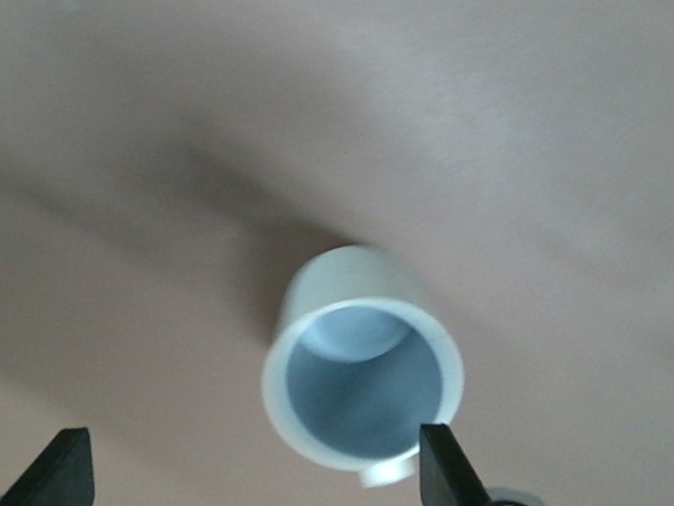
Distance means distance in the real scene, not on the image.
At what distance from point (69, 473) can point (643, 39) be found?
0.316 m

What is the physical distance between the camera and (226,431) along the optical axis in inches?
13.87

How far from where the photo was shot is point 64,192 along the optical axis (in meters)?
0.305

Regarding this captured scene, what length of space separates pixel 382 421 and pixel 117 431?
0.595 feet

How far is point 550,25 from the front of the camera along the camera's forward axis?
11.28 inches

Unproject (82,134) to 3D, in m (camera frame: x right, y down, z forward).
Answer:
(-0.141, -0.065, 0.295)

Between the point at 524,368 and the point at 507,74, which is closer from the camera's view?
the point at 507,74

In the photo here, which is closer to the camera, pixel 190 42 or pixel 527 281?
pixel 190 42

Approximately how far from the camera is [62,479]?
128 mm

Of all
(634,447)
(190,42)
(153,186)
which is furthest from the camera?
(634,447)

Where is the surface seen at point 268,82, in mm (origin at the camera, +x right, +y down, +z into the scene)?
(-36, -90, 291)

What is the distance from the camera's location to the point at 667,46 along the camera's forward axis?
0.292 metres

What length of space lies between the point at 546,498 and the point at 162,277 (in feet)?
0.917

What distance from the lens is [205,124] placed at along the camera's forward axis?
0.972ft

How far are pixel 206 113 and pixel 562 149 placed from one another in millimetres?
192

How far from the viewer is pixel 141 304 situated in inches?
12.82

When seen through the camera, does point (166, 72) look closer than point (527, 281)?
Yes

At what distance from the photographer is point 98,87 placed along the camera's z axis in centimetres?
28.8

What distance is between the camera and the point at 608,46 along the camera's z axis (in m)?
0.291

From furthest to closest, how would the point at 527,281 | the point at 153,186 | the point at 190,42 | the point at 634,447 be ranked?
the point at 634,447 → the point at 527,281 → the point at 153,186 → the point at 190,42

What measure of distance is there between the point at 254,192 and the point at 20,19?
0.154 metres

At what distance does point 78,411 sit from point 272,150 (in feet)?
0.683

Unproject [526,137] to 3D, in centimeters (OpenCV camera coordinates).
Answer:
(10.1, -6.2, 30.3)
